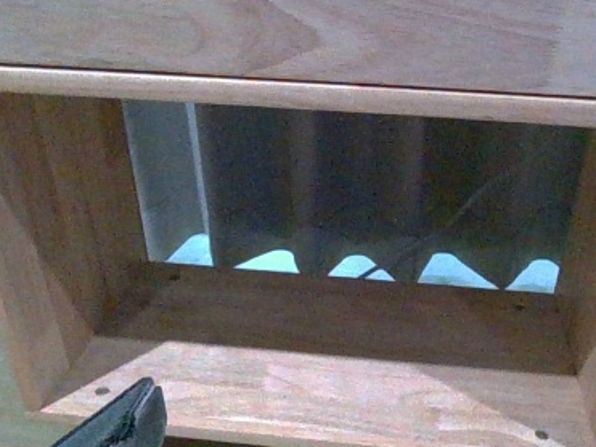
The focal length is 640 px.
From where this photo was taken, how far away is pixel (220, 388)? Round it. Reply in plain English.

Approximately 0.67 meters.

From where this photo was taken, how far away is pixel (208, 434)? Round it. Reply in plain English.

Approximately 0.62 meters.

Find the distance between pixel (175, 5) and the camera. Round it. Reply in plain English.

Roughly 0.42 meters.

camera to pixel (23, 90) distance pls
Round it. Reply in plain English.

Estimated at 0.47 meters.

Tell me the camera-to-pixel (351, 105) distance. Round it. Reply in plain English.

Depth: 0.42 meters.

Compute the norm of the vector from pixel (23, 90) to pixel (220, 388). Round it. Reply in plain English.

Estimated: 0.35 meters.

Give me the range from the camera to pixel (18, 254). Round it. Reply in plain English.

Roughly 0.58 meters from the viewpoint.

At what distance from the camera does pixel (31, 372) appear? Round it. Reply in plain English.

Looks like 0.62 meters.

